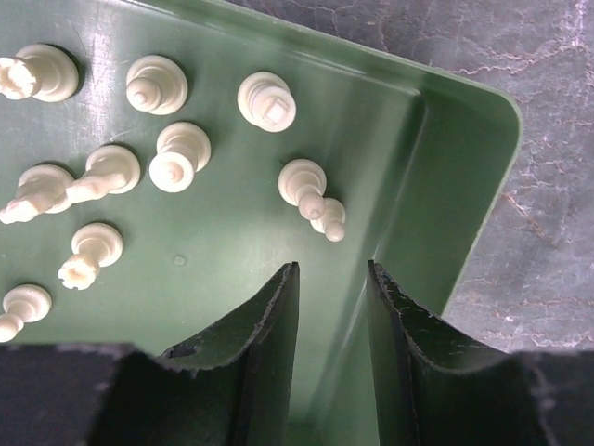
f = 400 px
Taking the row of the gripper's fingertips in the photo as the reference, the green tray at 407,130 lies above it.
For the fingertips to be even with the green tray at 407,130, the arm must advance 6 centimetres.
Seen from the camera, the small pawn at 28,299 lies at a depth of 16 centimetres.
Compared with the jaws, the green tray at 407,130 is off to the right.
